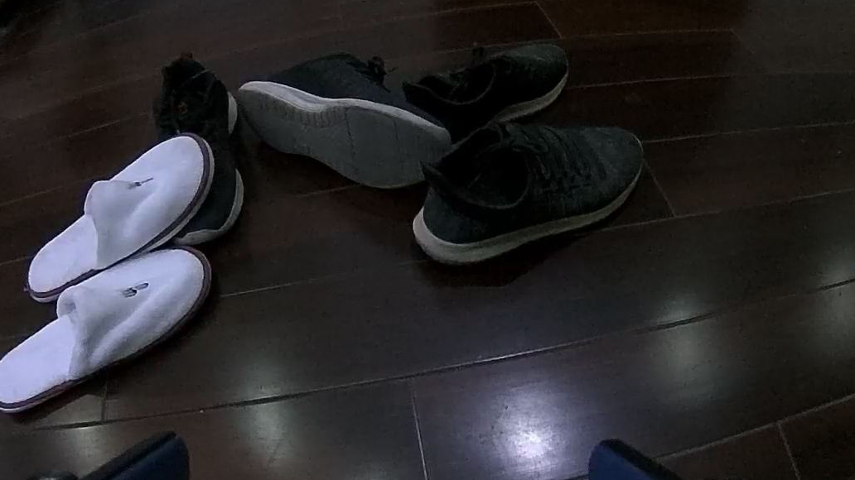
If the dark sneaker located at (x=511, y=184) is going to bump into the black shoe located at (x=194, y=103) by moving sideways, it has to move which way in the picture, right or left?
left
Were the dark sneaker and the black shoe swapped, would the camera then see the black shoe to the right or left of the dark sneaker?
right
